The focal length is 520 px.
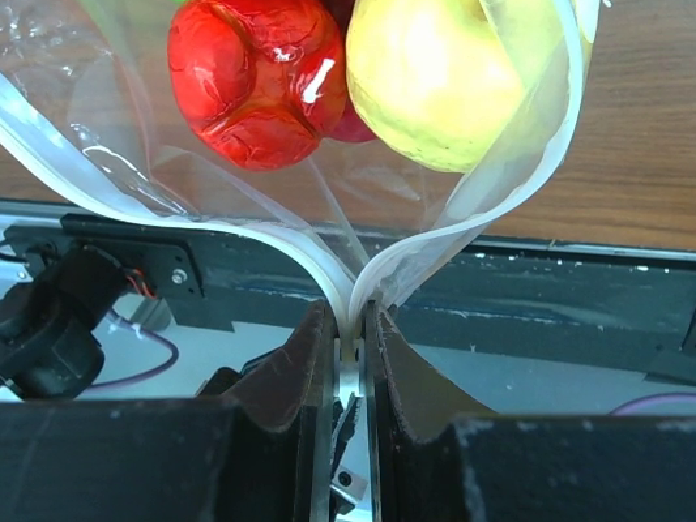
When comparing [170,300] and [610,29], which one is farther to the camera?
[170,300]

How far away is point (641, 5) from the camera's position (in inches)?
10.13

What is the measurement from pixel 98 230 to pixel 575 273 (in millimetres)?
412

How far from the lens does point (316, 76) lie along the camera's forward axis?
19.9 cm

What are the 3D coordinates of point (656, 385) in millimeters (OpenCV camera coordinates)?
(265, 107, 436)

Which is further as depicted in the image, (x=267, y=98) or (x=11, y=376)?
(x=11, y=376)

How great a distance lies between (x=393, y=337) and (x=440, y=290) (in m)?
0.311

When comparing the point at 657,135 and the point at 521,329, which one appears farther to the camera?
the point at 521,329

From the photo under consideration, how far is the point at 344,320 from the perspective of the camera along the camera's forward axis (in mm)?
141

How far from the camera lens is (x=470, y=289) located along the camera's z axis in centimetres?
41.3

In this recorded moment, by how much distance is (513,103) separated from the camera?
0.541 feet

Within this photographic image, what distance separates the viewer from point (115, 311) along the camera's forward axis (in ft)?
1.834

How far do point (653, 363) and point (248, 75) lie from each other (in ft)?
1.302

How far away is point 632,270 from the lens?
36.8cm

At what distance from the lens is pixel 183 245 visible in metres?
0.458

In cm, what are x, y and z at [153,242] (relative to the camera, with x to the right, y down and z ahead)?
(-17.5, -1.7, 46.3)

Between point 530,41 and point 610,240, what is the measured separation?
24.3 cm

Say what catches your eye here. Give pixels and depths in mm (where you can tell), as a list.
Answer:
- red fruit [253, 68]: 196 mm
- yellow fruit [443, 48]
- zipper [422, 236]
